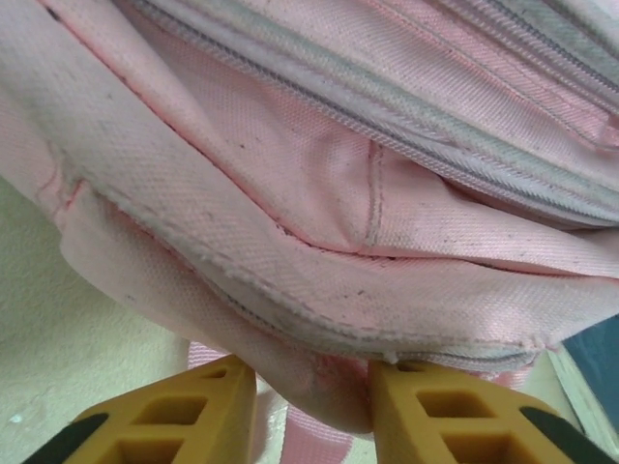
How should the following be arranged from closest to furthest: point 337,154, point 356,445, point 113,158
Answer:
point 113,158, point 337,154, point 356,445

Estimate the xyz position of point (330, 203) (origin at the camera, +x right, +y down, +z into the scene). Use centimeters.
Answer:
(0.5, -0.5, 7.8)

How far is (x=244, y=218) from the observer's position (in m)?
0.07

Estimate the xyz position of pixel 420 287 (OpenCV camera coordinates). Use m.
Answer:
(0.024, 0.012, 0.077)

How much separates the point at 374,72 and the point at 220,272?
48mm

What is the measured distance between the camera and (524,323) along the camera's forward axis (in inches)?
3.09

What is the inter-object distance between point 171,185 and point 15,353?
8.0 cm

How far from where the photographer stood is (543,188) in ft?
0.29

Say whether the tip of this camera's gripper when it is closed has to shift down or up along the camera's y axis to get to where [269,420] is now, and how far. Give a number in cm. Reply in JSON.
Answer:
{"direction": "down", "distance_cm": 3.7}

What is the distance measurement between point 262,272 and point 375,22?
5.3 cm

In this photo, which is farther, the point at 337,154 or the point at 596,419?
the point at 596,419

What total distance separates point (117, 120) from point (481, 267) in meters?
0.08

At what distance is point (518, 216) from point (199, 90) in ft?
0.27

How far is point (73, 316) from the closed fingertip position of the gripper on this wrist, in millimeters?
70

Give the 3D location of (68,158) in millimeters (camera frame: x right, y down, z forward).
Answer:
(-39, -12, 61)

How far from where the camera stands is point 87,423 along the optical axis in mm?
62

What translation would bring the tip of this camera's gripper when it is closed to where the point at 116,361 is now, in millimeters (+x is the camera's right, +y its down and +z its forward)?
(-58, 6, 20)

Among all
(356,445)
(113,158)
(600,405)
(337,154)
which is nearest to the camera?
(113,158)

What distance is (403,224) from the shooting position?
0.08m

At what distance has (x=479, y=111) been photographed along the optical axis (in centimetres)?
8.0

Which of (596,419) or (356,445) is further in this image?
(596,419)

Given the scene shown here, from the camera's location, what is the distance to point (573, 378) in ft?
0.80

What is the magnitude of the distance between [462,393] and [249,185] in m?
0.06

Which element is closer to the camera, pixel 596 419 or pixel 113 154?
pixel 113 154

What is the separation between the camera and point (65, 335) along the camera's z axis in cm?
10.7

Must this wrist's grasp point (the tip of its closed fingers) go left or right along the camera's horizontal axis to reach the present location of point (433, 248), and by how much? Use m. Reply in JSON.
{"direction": "right", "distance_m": 0.026}

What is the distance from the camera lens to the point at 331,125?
8.2 cm
